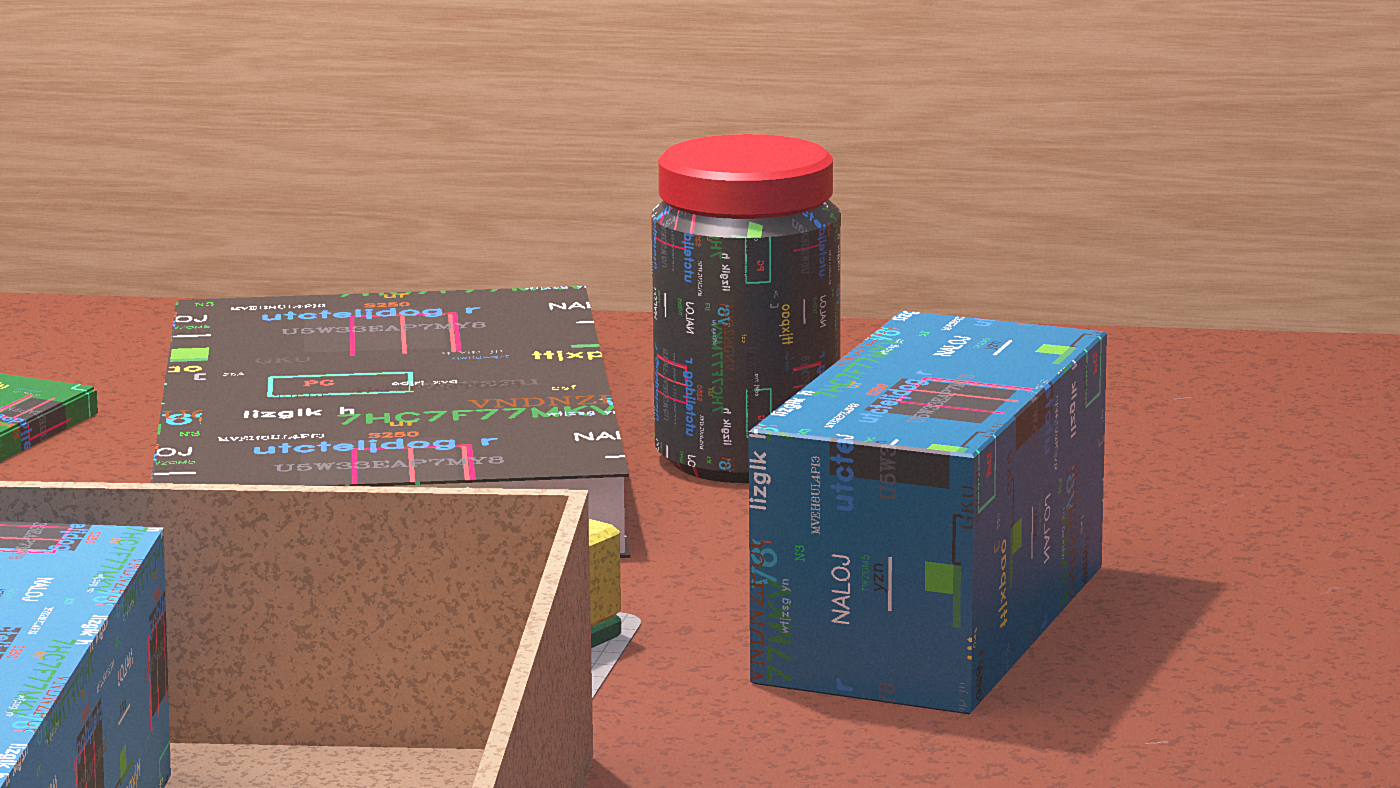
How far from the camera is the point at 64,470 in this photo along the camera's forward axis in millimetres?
1266

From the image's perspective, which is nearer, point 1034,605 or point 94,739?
point 94,739

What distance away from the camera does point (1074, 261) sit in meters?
1.539

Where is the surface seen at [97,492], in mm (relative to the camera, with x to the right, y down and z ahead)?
(-159, 26, 1012)

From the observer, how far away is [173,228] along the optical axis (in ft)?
5.211

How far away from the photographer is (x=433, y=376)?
1.270 metres

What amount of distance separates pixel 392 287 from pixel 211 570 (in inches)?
22.57

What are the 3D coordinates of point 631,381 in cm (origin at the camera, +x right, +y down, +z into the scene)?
(-2.4, -0.4, 135.5)

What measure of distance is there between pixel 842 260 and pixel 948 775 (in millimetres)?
559

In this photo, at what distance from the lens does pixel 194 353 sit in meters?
1.298

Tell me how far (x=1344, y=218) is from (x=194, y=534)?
2.116 feet

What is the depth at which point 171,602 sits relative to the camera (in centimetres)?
102.0

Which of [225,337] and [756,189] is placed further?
[225,337]

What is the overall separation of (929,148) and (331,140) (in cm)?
24.4

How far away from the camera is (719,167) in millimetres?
1221

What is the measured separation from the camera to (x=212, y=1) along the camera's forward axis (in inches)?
61.29

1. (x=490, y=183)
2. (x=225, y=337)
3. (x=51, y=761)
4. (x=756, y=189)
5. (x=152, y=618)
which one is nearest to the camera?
(x=51, y=761)
